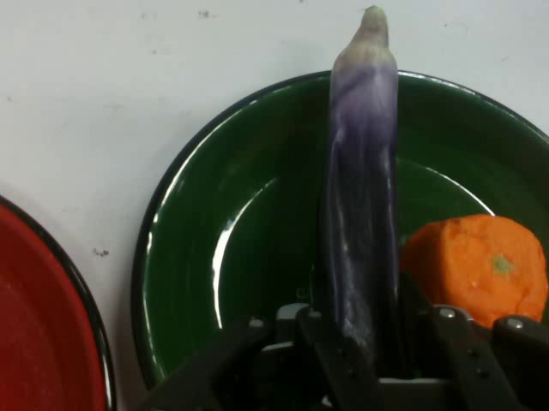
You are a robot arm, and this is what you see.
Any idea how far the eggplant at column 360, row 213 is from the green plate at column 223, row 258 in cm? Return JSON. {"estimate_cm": 10}
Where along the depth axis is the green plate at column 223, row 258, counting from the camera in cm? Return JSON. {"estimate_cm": 25}
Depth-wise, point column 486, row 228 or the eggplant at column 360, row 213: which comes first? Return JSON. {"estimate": "eggplant at column 360, row 213"}
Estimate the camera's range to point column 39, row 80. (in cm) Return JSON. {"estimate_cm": 29}
